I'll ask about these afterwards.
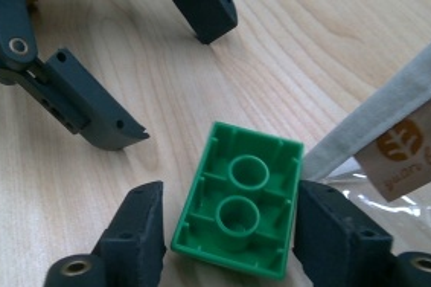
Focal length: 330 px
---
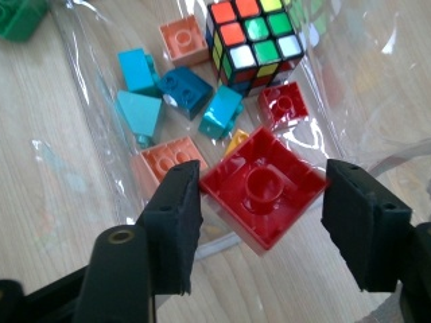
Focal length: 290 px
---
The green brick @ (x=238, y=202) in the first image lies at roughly 9 cm from the camera.
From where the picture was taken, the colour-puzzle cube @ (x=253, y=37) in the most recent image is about 21 cm away.
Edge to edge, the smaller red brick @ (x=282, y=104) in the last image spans 4 cm.
